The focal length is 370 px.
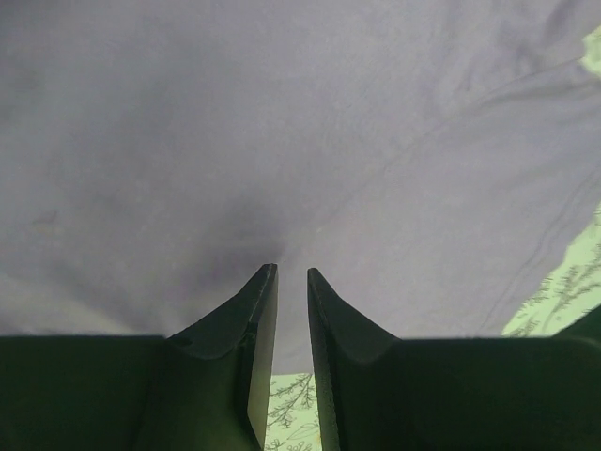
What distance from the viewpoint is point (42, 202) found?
142 mm

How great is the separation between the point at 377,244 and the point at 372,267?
1.5 centimetres

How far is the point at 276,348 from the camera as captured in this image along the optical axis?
0.216 metres

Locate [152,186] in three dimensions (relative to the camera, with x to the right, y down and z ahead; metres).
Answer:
(-0.056, -0.017, 0.147)

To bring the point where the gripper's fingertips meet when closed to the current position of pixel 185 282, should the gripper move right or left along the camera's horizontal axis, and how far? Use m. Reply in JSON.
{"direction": "left", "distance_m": 0.050}

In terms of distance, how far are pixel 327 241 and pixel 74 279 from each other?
0.117m

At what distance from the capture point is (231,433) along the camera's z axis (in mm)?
63

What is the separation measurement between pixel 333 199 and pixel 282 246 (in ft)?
0.109

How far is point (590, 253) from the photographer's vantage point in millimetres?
223

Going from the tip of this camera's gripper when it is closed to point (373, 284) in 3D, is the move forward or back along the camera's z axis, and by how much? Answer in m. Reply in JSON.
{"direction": "forward", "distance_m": 0.052}

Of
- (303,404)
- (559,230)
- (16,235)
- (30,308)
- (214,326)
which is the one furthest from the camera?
(303,404)

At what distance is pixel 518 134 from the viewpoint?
0.544ft

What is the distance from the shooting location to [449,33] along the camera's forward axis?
0.445 ft

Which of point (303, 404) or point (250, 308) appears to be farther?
point (303, 404)

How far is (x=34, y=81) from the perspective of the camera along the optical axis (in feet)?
0.392

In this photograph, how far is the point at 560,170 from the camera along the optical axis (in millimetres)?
182

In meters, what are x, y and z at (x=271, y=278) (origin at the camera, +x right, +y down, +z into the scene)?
(-0.007, 0.017, 0.127)

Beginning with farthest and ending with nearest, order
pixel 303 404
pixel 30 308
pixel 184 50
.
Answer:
pixel 303 404
pixel 30 308
pixel 184 50

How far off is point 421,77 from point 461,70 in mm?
17

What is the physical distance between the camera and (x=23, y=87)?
12.0 centimetres

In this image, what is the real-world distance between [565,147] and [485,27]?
0.258ft

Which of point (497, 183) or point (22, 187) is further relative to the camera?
point (497, 183)

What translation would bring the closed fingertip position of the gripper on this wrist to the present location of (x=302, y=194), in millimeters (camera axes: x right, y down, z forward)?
(6, -33, 12)

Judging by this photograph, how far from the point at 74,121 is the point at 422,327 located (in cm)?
21.3

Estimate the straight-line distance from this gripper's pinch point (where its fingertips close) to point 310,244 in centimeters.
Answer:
3.2

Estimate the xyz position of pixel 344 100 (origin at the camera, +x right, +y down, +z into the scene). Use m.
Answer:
(0.020, -0.050, 0.142)

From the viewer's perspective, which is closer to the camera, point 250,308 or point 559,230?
point 250,308
